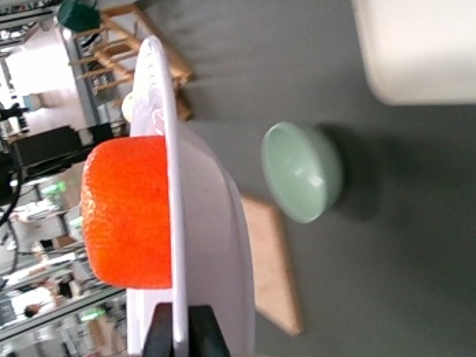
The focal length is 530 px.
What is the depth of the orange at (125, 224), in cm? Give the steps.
Physical size ≈ 5.9 cm
Edges: (121, 138), (129, 287)
Apparent size = √((129 - 121)² + (287 - 138)²) = 149 px
Depth = focal length · physical size / apparent size = 530 · 5.9 / 149 = 21.0 cm
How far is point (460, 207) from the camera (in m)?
0.524
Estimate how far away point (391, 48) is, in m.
0.539
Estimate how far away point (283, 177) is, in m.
0.746
